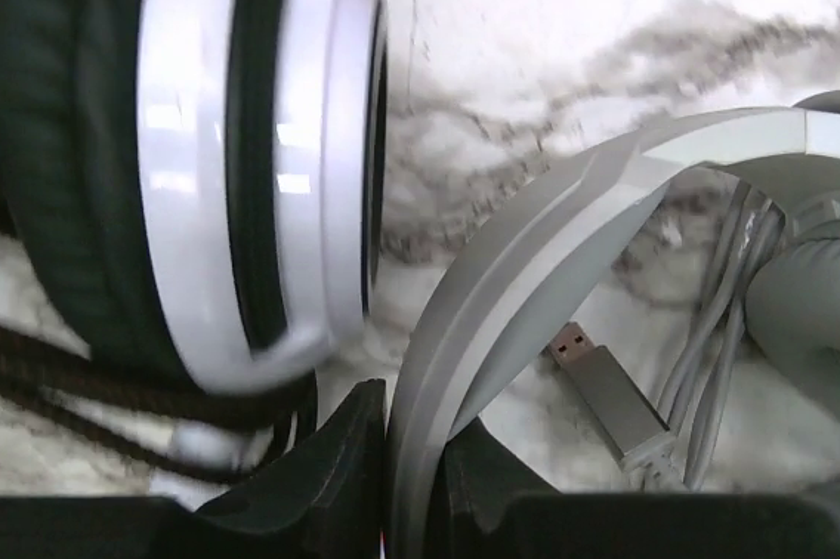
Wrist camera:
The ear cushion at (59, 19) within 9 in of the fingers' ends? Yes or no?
yes
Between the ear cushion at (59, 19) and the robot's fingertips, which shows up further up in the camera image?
the ear cushion at (59, 19)
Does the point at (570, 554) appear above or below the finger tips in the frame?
below
